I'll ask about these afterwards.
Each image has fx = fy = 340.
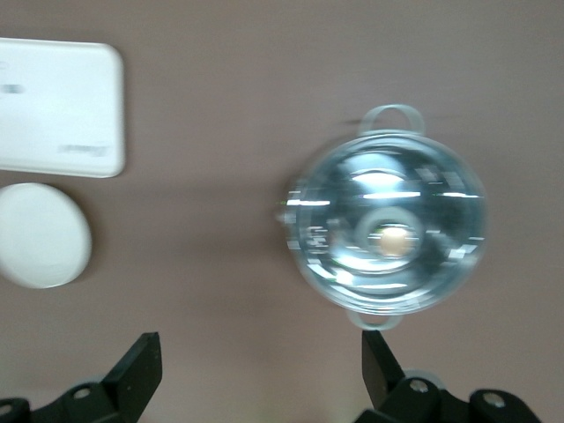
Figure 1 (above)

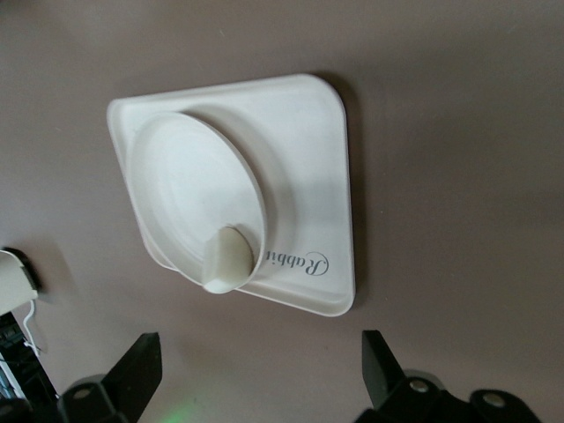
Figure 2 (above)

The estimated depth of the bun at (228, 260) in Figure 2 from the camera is fourteen inches.
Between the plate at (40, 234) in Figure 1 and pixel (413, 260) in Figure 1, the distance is twenty-seven inches.
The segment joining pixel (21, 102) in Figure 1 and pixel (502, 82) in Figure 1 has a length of thirty-one inches.
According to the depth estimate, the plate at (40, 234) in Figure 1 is twenty-five inches from the camera.
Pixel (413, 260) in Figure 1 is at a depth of twenty inches.
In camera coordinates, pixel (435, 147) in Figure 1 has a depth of seventeen inches.
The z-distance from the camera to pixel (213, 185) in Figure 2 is fifteen inches.
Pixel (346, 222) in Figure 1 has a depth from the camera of twenty-one inches.
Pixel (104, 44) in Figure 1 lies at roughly twenty-two inches from the camera.
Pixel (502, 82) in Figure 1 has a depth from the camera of twenty inches.
